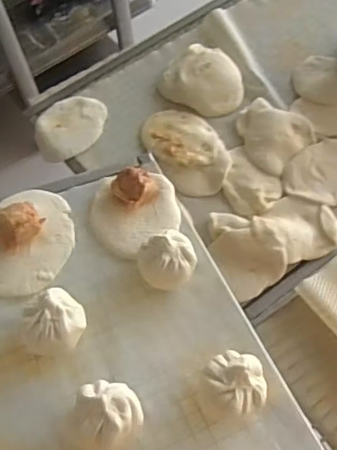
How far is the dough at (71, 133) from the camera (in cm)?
75.1
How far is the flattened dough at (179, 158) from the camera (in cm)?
72.5
